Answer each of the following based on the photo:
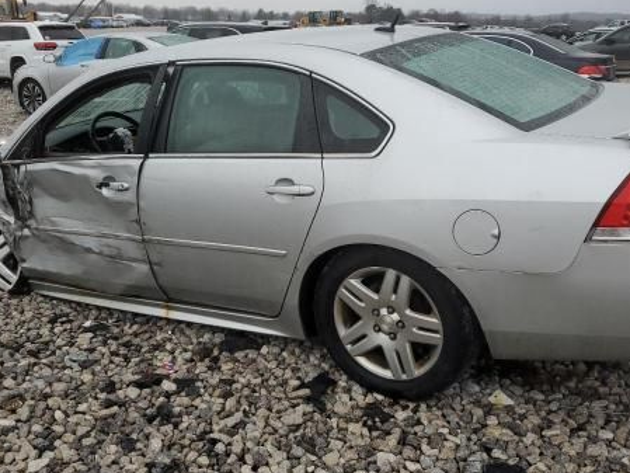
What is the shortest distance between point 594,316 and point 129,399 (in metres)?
1.99

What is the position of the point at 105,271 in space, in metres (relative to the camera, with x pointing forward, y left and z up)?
(3.41, 1.08, -0.18)

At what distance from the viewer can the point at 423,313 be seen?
263 cm

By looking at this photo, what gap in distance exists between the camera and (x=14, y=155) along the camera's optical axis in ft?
11.8

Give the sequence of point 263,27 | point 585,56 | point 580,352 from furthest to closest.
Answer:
point 263,27, point 585,56, point 580,352

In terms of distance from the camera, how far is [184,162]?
2.98 metres

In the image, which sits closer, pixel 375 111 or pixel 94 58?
pixel 375 111

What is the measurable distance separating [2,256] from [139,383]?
1486 mm

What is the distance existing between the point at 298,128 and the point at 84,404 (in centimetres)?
155

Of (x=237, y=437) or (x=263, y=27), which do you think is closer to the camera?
(x=237, y=437)

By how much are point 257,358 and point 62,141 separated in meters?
1.54

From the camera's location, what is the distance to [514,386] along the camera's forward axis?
2.89 meters

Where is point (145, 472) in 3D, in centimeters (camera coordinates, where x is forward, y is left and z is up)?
(251, 64, -89)

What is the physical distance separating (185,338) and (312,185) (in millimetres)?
1323

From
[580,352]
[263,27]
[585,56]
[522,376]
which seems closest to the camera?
[580,352]

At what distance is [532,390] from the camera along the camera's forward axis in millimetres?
2856

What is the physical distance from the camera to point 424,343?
104 inches

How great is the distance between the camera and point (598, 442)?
2.52m

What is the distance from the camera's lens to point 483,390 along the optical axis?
113 inches

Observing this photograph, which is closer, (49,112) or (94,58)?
(49,112)

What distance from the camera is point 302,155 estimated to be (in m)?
2.69

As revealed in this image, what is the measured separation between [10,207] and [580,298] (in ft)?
9.85

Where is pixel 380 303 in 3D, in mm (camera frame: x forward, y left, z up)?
(2656, -267, -272)
